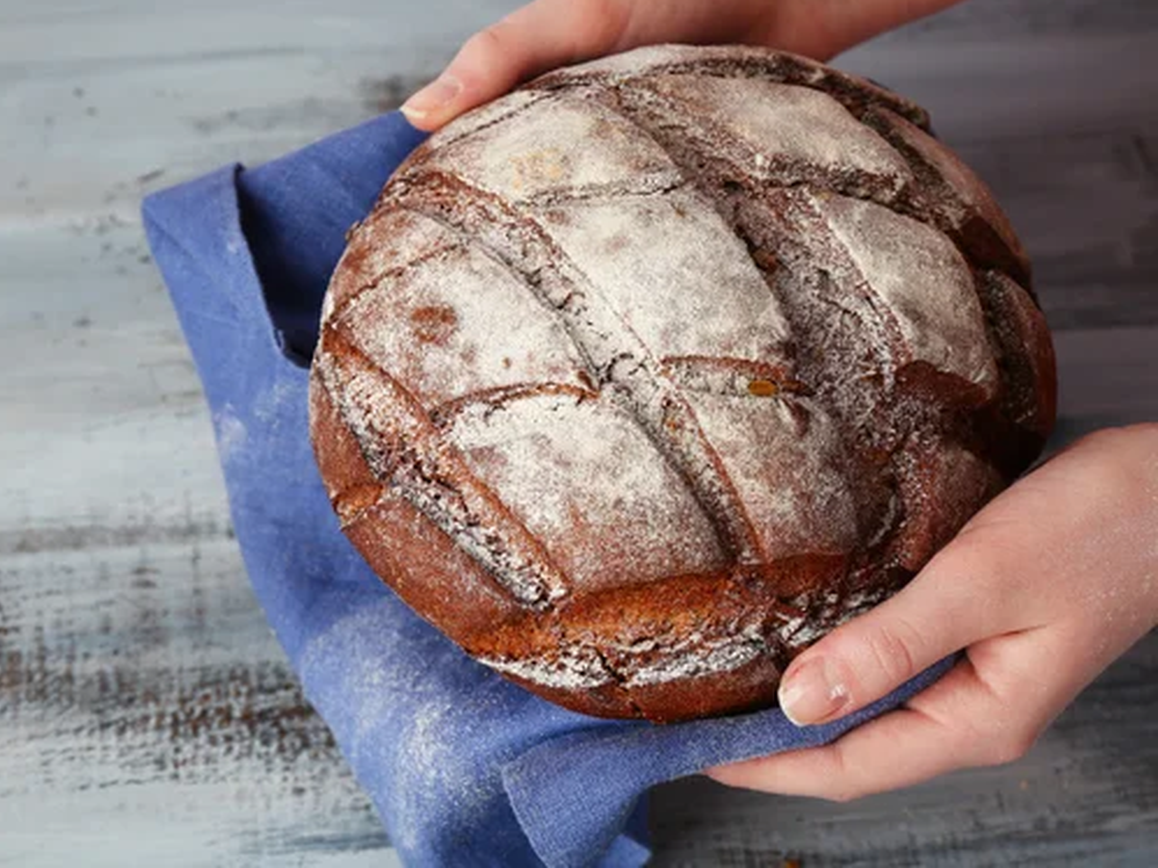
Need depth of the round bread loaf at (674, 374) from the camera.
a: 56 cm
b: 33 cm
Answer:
a
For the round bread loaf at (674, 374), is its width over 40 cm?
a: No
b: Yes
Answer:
a
